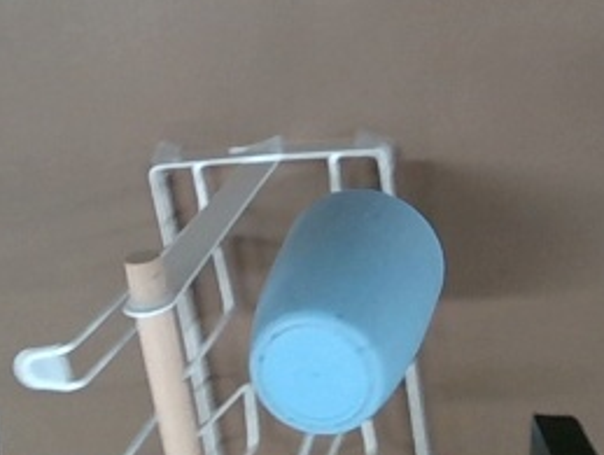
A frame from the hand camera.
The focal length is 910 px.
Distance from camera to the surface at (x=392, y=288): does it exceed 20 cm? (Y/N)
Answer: Y
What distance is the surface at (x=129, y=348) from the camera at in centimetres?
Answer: 56.9 cm
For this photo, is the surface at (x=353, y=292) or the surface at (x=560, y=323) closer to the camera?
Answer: the surface at (x=353, y=292)
